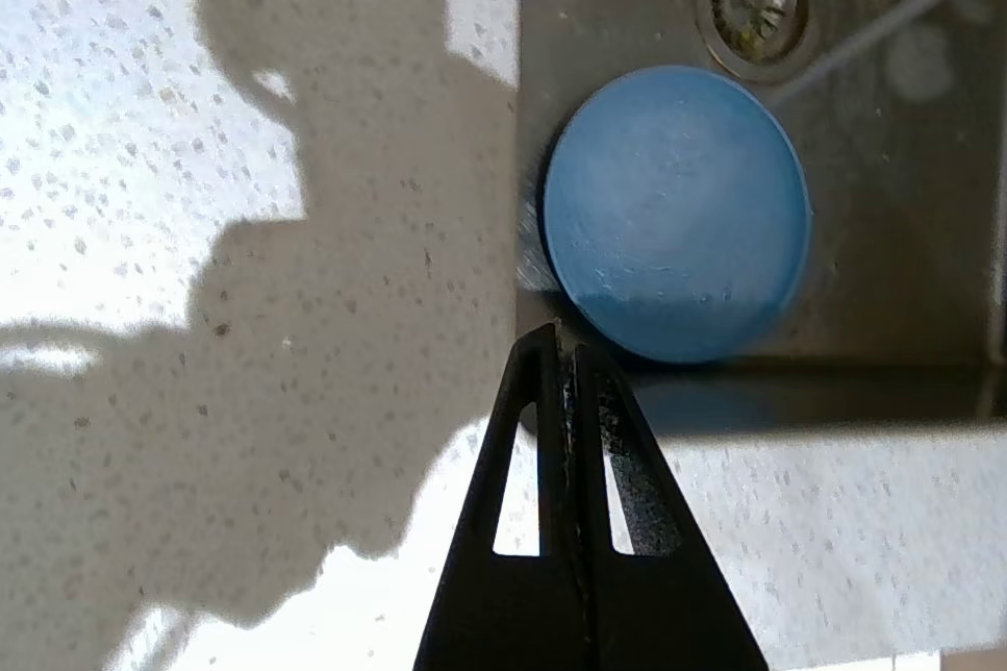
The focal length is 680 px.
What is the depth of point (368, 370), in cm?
22.3
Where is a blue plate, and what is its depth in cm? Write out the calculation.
Pixel: (673, 199)
Endpoints: (575, 113), (778, 316)
Apparent span = √((778 − 575)² + (316 − 113)²) = 287 px
True span ≈ 20.2 cm
Distance from the camera = focal length × true span / apparent span = 680 × 20.2 / 287 = 47.9 cm
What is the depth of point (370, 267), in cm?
22.1
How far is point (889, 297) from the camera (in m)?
0.532
